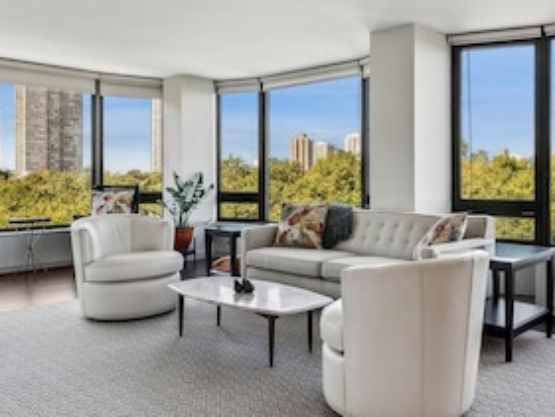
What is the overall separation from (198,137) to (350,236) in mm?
3691

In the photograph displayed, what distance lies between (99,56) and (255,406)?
510 cm

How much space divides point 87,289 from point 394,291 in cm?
304

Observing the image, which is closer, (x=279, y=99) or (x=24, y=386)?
(x=24, y=386)

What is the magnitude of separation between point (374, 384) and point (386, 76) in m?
3.37

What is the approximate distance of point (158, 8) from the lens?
489 cm

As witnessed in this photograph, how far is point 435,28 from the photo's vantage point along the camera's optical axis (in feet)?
16.7

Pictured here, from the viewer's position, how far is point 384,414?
8.34ft

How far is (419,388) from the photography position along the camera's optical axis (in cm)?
248

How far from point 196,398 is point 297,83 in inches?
192

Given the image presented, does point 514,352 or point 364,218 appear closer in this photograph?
point 514,352

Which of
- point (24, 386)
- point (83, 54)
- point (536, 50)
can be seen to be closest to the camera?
point (24, 386)

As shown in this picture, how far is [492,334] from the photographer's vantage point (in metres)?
3.51

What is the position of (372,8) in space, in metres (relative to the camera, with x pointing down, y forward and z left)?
(-1.65, 4.57, -0.80)

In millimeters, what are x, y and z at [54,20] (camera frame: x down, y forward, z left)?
(-1644, 5363, 1876)

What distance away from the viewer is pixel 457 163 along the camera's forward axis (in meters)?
5.41

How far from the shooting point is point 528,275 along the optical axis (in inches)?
182

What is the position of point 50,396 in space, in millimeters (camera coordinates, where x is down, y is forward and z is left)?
(981, 3255, 1145)

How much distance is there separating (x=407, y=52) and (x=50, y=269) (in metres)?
5.15

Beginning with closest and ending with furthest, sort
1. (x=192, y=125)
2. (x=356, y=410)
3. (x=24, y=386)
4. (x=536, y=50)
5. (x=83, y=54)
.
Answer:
(x=356, y=410), (x=24, y=386), (x=536, y=50), (x=83, y=54), (x=192, y=125)

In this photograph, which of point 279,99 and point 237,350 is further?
point 279,99

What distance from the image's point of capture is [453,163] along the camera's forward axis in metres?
5.42

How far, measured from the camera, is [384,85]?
518 cm
